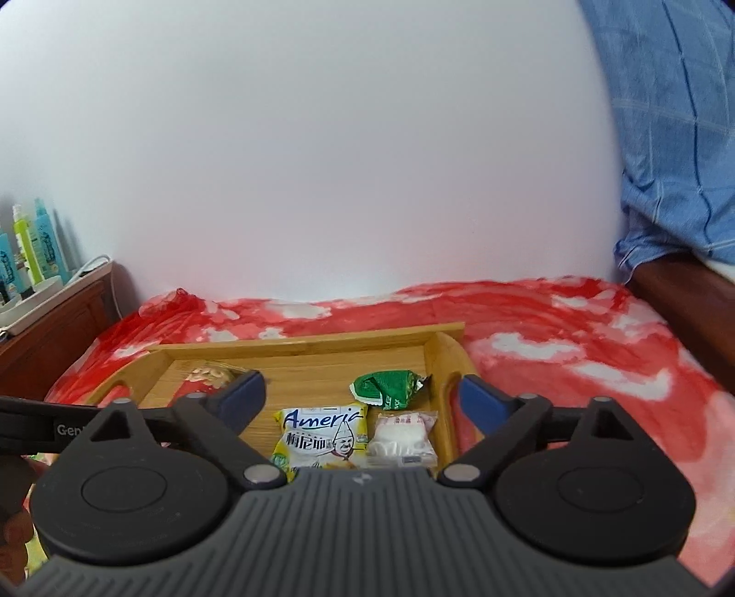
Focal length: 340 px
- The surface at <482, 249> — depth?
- 50.1 centimeters
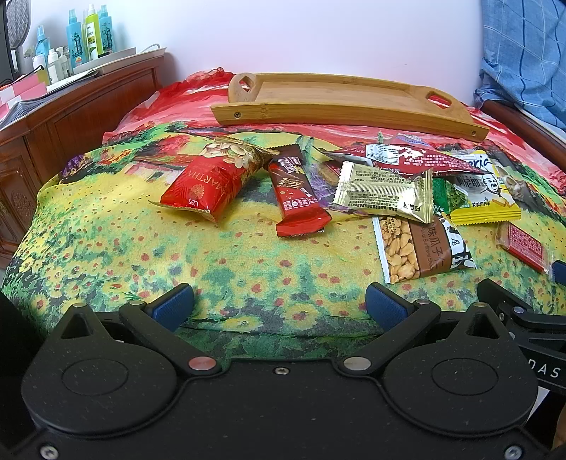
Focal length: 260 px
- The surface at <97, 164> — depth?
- 27.6 centimeters
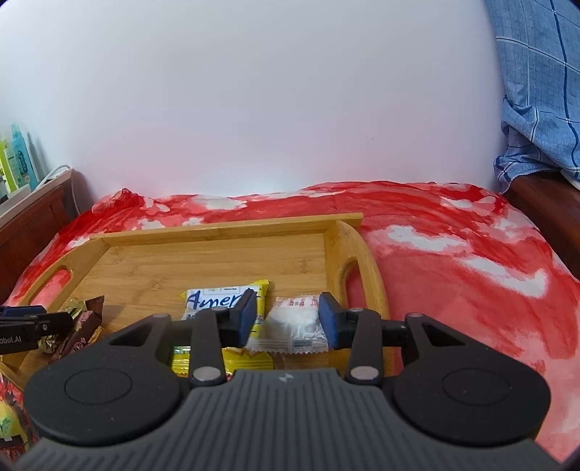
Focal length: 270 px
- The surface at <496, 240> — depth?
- 25.4 centimeters
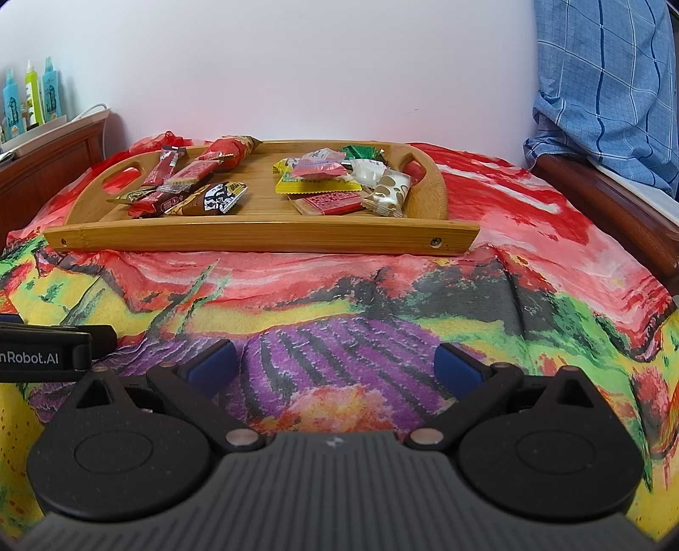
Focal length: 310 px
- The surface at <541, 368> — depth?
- 14.2 centimeters
